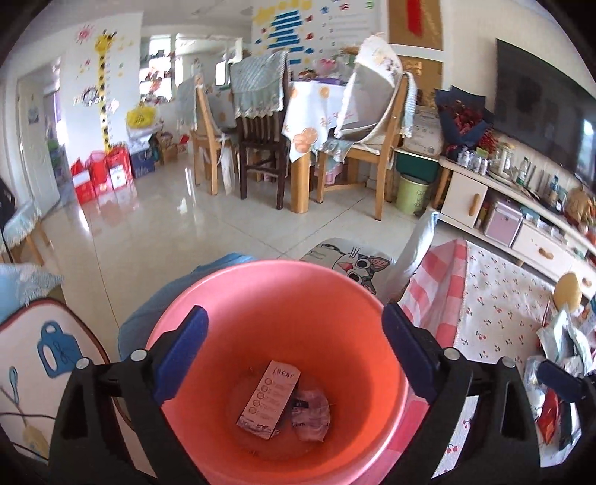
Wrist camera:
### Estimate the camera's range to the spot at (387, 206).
152.9 cm

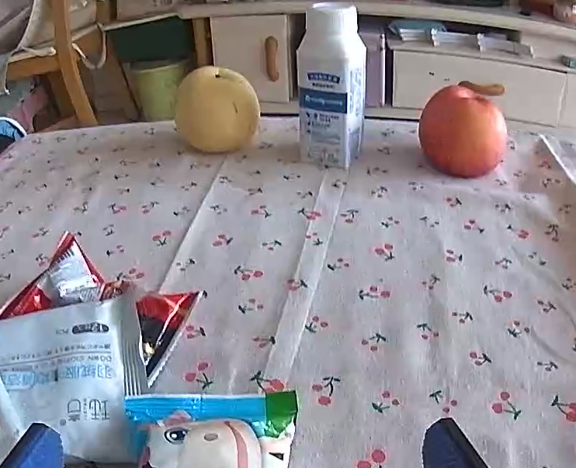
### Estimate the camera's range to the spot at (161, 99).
160.1 cm

